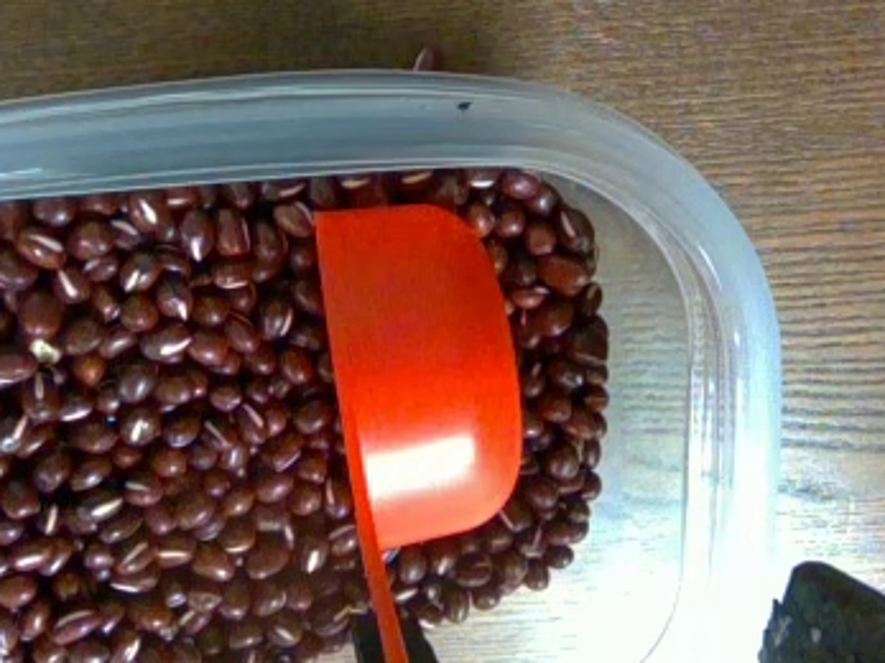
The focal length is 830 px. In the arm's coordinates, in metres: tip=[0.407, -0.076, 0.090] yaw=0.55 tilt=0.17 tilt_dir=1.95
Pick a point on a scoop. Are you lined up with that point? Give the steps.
Scoop: at (424, 360)
Where the gripper would land: (379, 470)
Gap right in the image ≈ 0.007 m
Gap up in the image ≈ 0.016 m
Image right, in the arm's axes = (cos(yaw), sin(yaw)) = (cos(0.55), sin(0.55)) = (0.853, 0.523)
Image up, in the arm's axes = (-sin(yaw), cos(yaw)) = (-0.523, 0.853)
Move = gap right × image right + gap up × image up = 0.007 × (0.853, 0.523) + 0.016 × (-0.523, 0.853) = (-0.002, 0.017) m
Target = tip + move = (0.407, -0.076) + (-0.002, 0.017) = (0.405, -0.059) m
Length of the move = √((-0.002)² + 0.017²) = 0.017 m
Lined up (within 0.02 m)? 0.017 < 0.02, so yes
